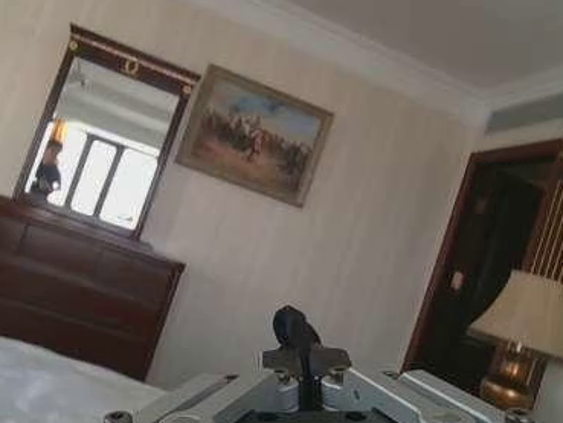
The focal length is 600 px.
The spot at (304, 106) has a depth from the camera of 3.63 m.
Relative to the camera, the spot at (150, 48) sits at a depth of 3.39 m.
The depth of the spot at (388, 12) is 3.28 m.
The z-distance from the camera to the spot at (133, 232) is 3.29 m.
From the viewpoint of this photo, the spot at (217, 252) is 3.49 m away.
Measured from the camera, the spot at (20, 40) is 3.20 m away.
